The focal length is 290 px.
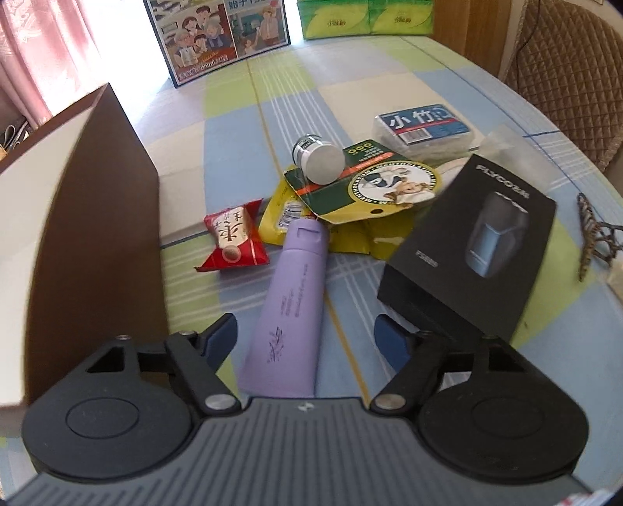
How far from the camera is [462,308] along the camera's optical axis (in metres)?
0.121

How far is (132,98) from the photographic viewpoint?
0.420 metres

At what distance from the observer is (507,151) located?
8.36 inches

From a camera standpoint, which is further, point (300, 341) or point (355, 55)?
point (355, 55)

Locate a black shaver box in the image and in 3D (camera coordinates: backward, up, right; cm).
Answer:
(470, 249), at (-13.8, -0.1, 8.9)

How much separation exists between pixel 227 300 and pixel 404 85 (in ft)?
1.087

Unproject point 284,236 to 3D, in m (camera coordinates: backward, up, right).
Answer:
(-0.204, 0.007, -0.015)

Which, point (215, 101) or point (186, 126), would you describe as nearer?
point (186, 126)

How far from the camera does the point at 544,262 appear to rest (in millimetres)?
170

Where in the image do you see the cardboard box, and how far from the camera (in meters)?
(97,217), 0.129 meters

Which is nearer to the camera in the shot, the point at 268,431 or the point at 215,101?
the point at 268,431

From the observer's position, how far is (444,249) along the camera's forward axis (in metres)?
0.140

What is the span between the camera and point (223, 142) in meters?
0.286

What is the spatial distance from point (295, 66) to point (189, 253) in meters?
0.330

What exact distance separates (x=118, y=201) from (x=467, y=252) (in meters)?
0.213

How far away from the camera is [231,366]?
0.533 feet

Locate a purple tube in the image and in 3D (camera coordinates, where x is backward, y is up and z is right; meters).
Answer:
(284, 307), at (-0.162, -0.034, -0.012)

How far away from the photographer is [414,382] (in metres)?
0.066

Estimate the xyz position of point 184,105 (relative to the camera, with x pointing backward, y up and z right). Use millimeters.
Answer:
(-353, 202, -172)

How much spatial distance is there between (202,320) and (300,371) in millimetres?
76
